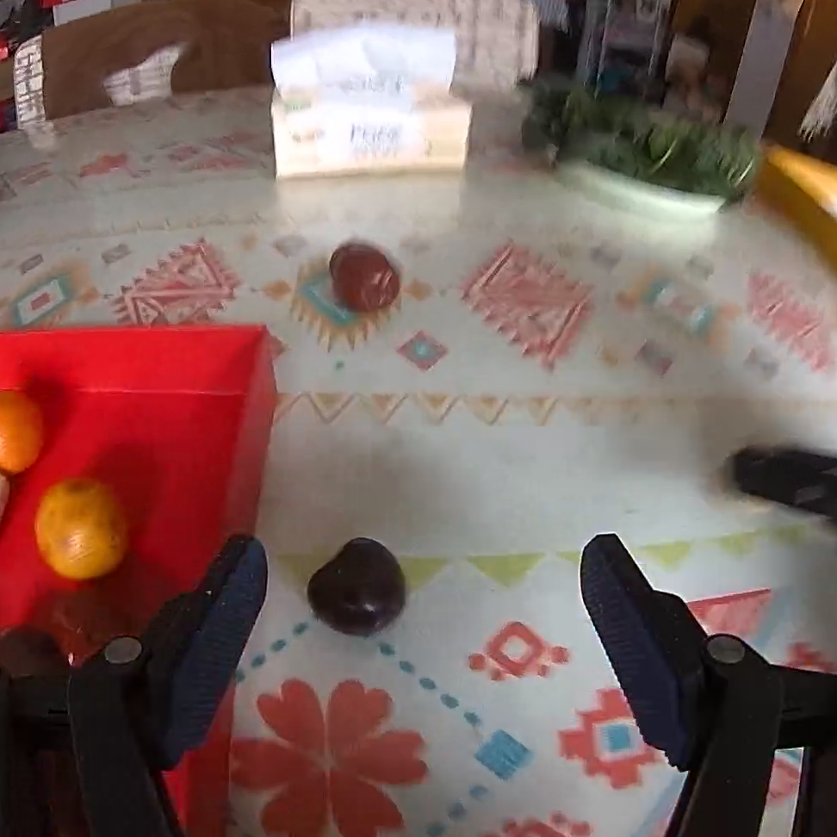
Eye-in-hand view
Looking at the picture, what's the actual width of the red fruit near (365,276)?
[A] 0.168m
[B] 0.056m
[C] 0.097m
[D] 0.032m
D
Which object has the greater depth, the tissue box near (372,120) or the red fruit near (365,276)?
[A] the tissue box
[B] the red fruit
A
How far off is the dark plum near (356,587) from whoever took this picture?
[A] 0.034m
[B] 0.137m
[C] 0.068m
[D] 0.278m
B
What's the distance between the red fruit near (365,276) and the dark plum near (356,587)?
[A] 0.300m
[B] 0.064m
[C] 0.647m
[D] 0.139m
D
